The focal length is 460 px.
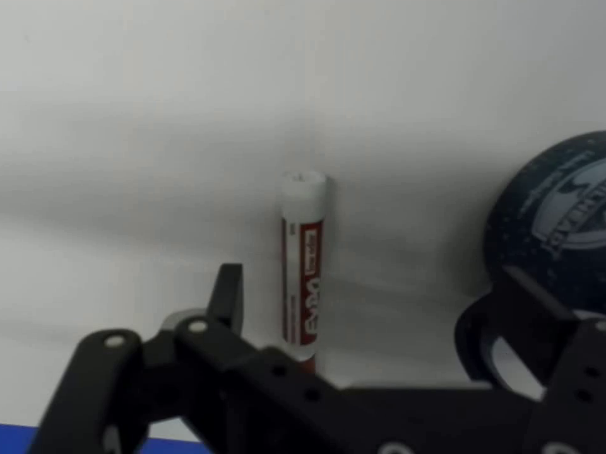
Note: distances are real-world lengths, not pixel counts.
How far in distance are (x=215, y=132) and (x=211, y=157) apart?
0.41 inches

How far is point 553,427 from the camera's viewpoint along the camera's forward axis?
0.250 ft

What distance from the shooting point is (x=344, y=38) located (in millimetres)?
172

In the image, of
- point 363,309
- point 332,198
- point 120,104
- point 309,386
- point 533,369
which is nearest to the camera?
point 309,386

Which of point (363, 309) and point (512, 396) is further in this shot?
point (363, 309)

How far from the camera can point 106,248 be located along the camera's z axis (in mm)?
193

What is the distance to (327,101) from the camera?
7.13 inches

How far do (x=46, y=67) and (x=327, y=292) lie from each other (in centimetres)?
14.8

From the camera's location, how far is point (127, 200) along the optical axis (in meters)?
0.185

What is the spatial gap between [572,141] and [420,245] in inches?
2.94

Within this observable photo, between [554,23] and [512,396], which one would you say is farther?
[554,23]

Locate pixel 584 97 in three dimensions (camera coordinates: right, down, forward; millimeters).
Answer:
(116, -54, 198)

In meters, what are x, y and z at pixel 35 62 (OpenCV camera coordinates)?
(-0.093, -0.057, 0.157)

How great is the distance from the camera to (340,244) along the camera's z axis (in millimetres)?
211

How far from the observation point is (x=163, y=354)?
0.110 meters

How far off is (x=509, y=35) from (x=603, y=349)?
0.125m

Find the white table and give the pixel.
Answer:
[60,75]

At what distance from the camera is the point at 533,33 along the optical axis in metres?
0.183
